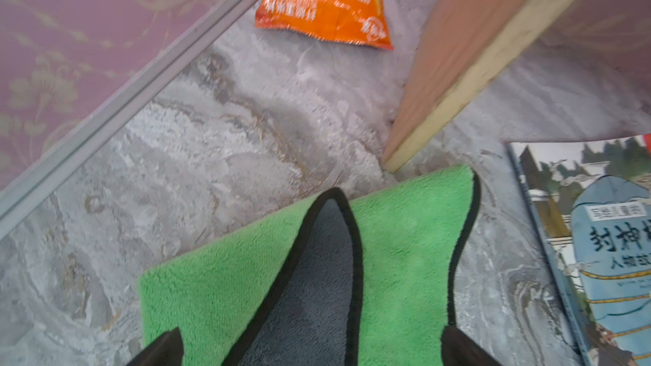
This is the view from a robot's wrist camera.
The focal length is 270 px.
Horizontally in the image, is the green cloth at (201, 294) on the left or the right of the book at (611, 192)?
left
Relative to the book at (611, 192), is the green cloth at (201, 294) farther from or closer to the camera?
closer
